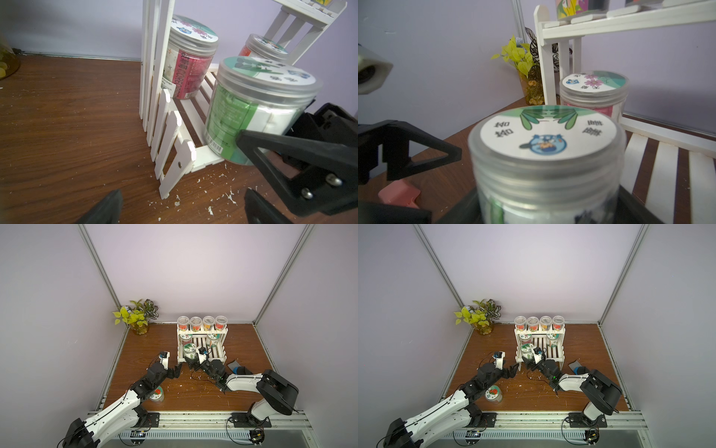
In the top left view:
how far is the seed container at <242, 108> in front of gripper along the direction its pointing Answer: 3.7cm
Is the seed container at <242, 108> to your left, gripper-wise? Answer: Nope
